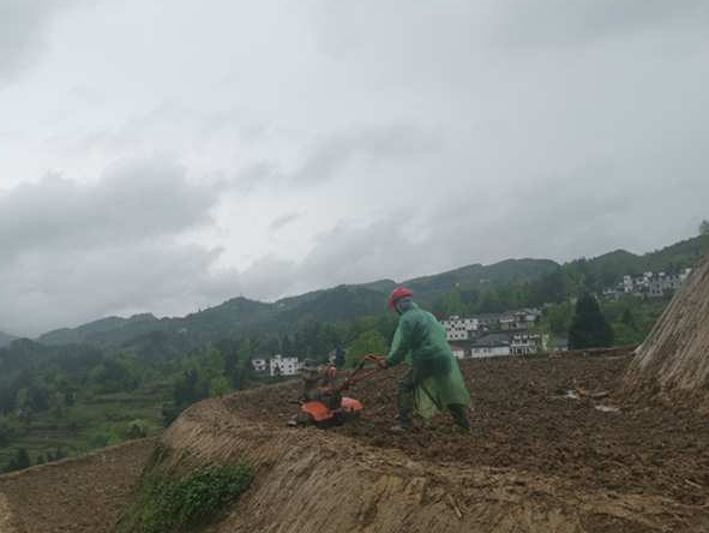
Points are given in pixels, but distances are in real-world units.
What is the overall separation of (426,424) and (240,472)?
3.23 metres

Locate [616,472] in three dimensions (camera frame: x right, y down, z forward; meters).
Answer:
(2.77, 2.20, 5.45)

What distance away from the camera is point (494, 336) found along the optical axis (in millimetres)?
69217

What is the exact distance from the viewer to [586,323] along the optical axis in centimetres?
3175

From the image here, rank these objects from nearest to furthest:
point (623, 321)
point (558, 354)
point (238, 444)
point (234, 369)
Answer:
point (238, 444), point (558, 354), point (623, 321), point (234, 369)

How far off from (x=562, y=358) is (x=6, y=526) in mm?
16545

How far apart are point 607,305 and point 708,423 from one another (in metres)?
65.8

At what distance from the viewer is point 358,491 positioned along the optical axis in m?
5.56

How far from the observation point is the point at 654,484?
5.07 m

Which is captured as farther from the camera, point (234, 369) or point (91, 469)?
point (234, 369)

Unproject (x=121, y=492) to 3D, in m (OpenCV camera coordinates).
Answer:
(-7.53, 7.32, 15.69)

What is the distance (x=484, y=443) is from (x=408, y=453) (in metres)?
1.16

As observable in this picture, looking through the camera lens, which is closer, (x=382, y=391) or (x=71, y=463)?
(x=382, y=391)

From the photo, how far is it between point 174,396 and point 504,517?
72290mm

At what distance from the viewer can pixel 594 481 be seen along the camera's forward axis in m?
5.23

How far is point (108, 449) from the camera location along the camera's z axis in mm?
21583

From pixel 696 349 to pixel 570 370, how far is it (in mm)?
3902

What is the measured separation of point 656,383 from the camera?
948 cm

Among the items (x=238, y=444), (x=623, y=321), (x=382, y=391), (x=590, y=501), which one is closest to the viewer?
(x=590, y=501)

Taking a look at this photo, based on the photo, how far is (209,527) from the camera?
6.69 meters

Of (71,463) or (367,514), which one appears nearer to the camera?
(367,514)

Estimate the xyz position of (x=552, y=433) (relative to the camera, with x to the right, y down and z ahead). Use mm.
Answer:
(2950, 2519, 7630)

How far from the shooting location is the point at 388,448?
696cm
